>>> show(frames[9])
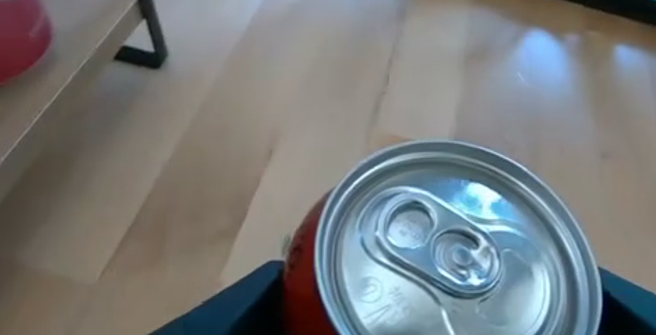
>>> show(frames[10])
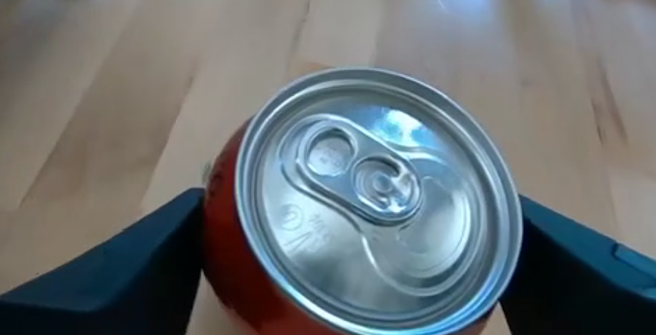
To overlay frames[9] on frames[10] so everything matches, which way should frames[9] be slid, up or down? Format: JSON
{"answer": "up"}
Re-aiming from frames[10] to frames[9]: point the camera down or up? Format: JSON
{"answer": "up"}
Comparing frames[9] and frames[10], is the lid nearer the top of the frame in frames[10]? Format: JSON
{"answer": "yes"}
